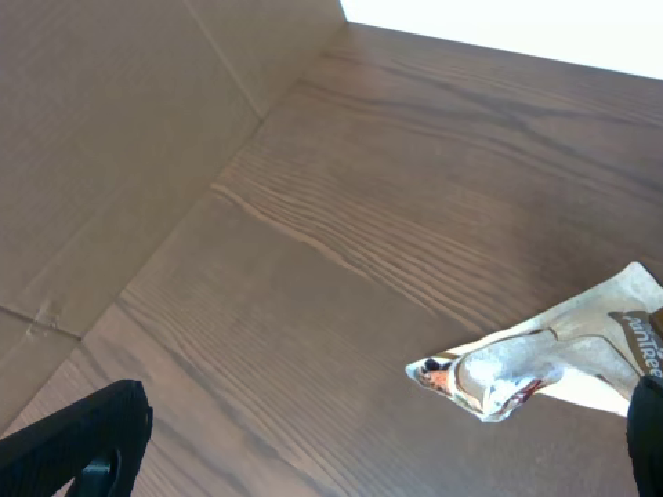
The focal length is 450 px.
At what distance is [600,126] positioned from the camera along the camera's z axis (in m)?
0.460

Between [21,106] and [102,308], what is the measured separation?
0.831ft

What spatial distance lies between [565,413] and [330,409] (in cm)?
20.5

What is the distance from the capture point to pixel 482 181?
480 mm

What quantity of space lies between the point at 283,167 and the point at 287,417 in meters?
0.316

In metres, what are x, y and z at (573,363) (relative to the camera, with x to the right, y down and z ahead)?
(0.176, 0.084, 0.313)

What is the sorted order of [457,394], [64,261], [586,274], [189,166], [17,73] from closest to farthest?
[457,394] < [586,274] < [17,73] < [64,261] < [189,166]

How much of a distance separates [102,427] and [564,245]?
42.4 cm

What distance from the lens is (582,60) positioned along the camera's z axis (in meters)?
0.502

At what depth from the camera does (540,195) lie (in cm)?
44.7

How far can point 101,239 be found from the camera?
54.5cm

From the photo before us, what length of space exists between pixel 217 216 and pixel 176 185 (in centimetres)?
6.5

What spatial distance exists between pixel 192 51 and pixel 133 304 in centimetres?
31.8

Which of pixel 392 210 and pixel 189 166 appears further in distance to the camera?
pixel 189 166

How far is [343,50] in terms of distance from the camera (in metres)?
0.673

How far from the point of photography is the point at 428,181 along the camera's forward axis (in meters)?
0.505

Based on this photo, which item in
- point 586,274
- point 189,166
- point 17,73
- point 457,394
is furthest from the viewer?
point 189,166

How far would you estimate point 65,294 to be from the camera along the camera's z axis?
53.7 cm

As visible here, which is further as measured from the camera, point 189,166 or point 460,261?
point 189,166

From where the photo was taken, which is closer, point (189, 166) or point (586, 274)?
point (586, 274)

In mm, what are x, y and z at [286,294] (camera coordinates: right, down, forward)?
(-49, 51, 502)

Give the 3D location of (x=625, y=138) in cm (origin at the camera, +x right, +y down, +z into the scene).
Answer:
(30.4, -11.4, 44.2)

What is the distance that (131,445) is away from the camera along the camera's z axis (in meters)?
0.097
